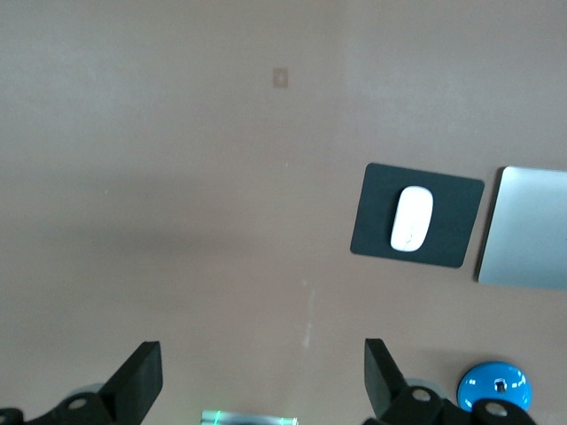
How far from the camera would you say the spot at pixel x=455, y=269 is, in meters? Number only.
0.621
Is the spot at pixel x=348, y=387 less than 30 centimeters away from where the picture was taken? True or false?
false
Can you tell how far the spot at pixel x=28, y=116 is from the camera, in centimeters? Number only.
55.2
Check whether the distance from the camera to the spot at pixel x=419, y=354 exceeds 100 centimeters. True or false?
false
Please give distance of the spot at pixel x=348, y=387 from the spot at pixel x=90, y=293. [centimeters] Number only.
52.7
